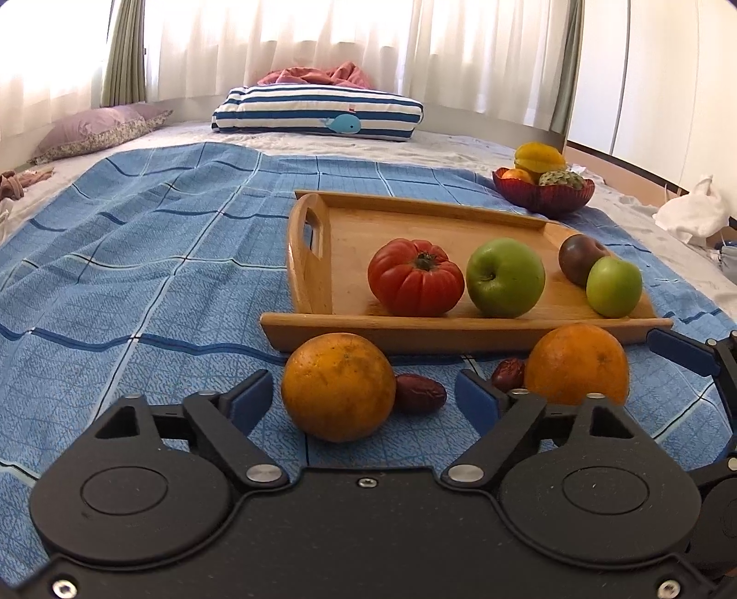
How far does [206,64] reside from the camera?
1252 mm

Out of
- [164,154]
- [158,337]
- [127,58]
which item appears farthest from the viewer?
[127,58]

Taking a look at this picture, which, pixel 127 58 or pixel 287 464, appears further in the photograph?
pixel 127 58

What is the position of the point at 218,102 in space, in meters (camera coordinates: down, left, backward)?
(-0.908, 0.721, -1.370)

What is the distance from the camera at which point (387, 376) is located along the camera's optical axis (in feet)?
0.497

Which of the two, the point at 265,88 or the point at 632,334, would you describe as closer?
the point at 632,334

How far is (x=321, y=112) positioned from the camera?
1006 mm

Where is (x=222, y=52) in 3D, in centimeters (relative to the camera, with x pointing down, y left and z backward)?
(-113.2, 68.8, -123.3)

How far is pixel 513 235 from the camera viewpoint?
41.3 cm

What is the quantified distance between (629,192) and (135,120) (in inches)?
81.27

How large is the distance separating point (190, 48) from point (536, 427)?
6.152 feet

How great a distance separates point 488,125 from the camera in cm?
158.5

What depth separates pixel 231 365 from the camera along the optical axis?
17.9cm

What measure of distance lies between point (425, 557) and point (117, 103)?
5.904ft

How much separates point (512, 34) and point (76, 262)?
1.981 metres

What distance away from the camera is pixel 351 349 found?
0.153 meters

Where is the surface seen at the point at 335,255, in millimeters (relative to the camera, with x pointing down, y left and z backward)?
(-31, 29, -303)

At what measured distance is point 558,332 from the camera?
17.2 centimetres

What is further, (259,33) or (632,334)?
(259,33)

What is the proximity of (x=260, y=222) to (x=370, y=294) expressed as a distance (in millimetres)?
170

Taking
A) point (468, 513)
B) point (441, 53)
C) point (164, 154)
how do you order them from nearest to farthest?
point (468, 513)
point (164, 154)
point (441, 53)

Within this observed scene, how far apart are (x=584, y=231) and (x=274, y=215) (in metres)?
0.522

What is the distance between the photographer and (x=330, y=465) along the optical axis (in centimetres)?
14.0
